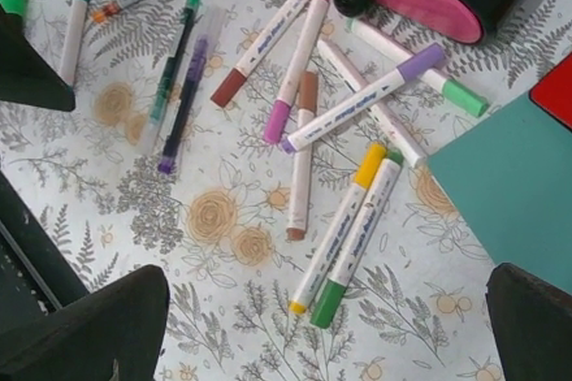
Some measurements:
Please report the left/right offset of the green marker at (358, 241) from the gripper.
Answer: Right: 1.8 cm
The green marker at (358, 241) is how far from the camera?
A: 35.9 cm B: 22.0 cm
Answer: A: 35.9 cm
